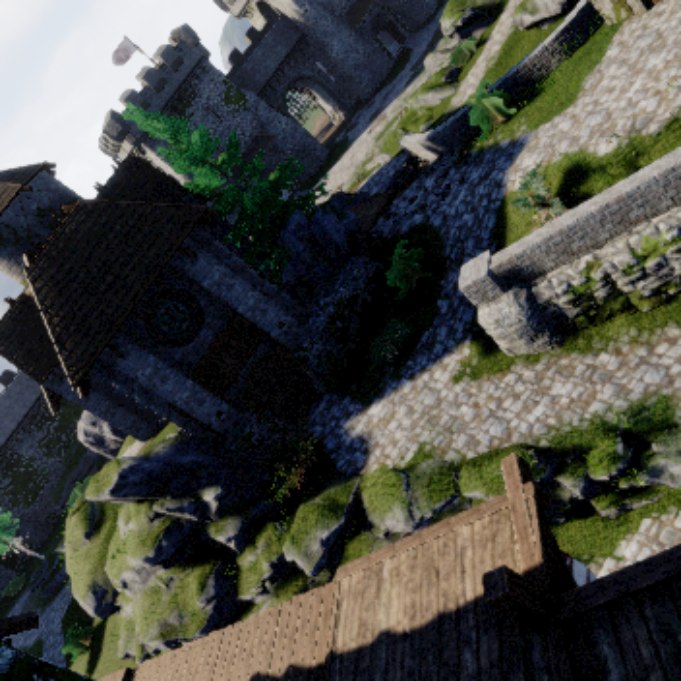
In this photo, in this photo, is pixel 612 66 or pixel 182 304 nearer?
pixel 612 66

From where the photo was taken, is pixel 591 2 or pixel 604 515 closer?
pixel 604 515

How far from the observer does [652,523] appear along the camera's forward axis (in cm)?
1353

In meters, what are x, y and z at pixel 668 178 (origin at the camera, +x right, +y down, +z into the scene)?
(7.12, -3.51, 13.49)

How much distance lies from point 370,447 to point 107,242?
10.8 meters

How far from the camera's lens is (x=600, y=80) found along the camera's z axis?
58.4 feet

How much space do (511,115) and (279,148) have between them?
41.5 m

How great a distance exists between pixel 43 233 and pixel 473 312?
2175 cm

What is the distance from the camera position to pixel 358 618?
9963 millimetres

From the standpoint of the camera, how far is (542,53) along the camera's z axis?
824 inches

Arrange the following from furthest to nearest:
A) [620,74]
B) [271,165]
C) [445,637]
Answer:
1. [271,165]
2. [620,74]
3. [445,637]

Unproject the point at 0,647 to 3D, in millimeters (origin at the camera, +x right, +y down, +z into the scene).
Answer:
(-3697, 3335, 6721)

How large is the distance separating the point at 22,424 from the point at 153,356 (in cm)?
4263

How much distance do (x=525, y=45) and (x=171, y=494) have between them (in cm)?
2559

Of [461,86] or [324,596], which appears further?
[461,86]

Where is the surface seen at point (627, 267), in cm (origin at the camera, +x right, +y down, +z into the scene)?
(689, -174, 1488)

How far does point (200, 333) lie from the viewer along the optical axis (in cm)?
2125

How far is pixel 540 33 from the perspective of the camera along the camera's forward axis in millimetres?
28877

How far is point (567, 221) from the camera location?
14989 millimetres

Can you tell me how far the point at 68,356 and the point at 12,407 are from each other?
137 feet

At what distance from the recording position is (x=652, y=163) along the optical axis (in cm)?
1379

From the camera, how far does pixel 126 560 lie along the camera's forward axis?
22.1 meters

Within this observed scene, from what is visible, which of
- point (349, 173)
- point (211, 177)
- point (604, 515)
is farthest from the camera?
point (349, 173)
